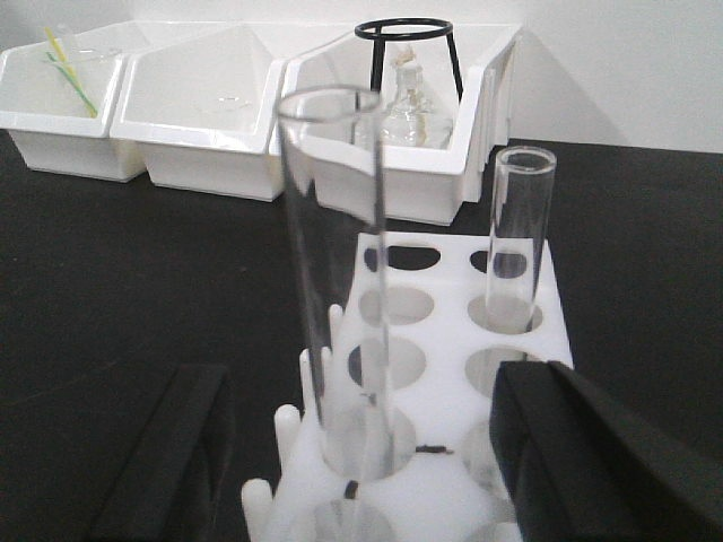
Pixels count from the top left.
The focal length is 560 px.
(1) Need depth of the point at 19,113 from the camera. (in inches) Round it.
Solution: Roughly 21 inches.
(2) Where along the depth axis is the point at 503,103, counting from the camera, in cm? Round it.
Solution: 54 centimetres.
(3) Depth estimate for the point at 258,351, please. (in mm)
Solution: Around 316 millimetres.
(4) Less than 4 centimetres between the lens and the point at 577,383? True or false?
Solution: False.
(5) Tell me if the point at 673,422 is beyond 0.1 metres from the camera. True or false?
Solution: True.
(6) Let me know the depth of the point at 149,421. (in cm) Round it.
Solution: Roughly 9 centimetres.
